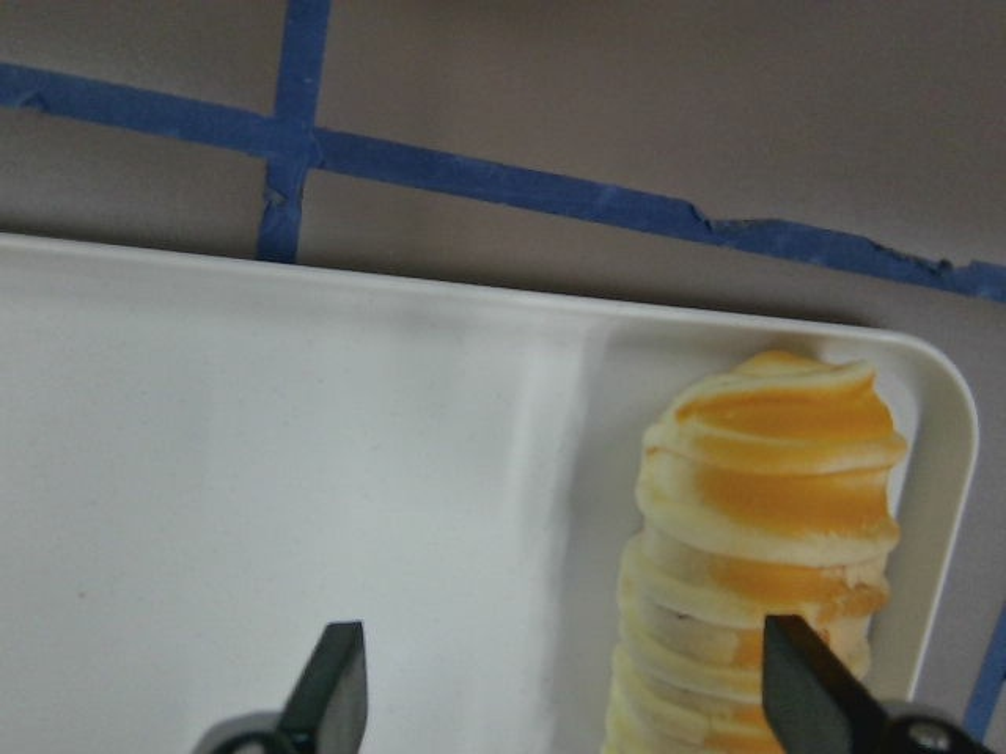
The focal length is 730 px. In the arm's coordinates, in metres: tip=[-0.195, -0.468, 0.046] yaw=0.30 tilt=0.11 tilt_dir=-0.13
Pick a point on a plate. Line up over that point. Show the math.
Plate: at (257, 454)
Where the gripper would land: (531, 552)
Offset right in the picture ≈ -0.073 m
Offset up in the picture ≈ 0.033 m
Picture right, in the arm's axes = (cos(yaw), sin(yaw)) = (cos(0.30), sin(0.30)) = (0.955, 0.296)
Picture up, in the arm's axes = (-sin(yaw), cos(yaw)) = (-0.296, 0.955)
Move = offset right × picture right + offset up × picture up = -0.073 × (0.955, 0.296) + 0.033 × (-0.296, 0.955) = (-0.079, 0.010) m
New position = tip + move = (-0.195, -0.468) + (-0.079, 0.010) = (-0.274, -0.458) m
Length of the move = √((-0.079)² + 0.010²) = 0.080 m
Already lined up (within 0.02 m)? 0.080 ≥ 0.02, so no
